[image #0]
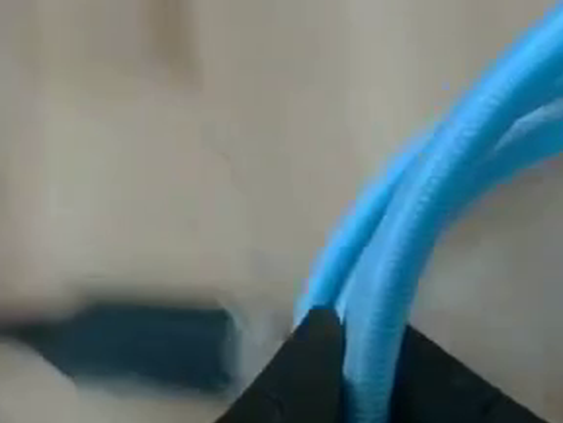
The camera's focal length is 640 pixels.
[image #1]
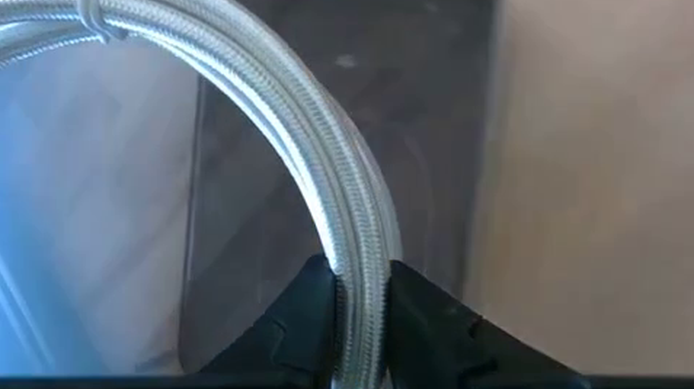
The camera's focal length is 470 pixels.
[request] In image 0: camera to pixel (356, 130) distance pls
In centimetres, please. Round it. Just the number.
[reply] 14
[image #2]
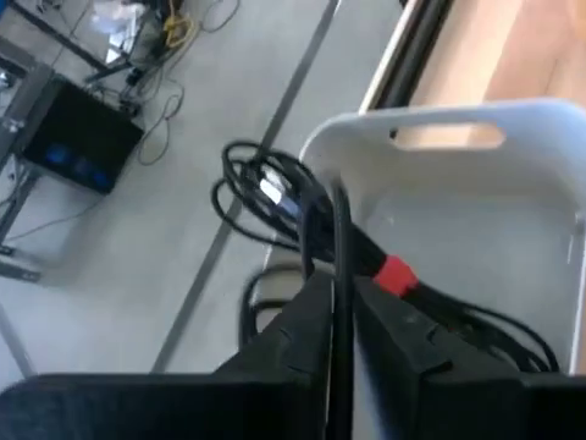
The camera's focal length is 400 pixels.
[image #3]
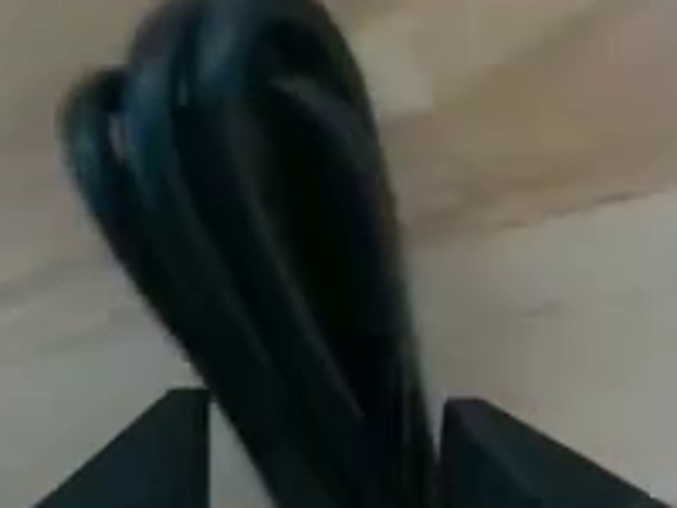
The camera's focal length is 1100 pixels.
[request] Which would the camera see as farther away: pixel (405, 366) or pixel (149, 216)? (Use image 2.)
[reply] pixel (149, 216)
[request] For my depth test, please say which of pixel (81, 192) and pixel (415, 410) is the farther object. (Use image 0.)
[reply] pixel (81, 192)
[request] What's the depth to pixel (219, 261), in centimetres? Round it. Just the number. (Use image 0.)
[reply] 14
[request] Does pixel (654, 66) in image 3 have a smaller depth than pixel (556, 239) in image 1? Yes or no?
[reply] yes
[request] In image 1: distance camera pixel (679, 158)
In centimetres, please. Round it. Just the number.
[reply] 13
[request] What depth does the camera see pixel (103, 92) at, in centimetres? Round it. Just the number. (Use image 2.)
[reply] 256
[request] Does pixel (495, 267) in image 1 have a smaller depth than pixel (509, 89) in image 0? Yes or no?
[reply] no
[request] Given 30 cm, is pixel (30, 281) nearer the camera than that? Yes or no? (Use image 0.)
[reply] yes
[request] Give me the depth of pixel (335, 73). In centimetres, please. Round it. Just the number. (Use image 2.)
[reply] 155
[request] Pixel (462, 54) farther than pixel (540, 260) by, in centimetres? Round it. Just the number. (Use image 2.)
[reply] 7
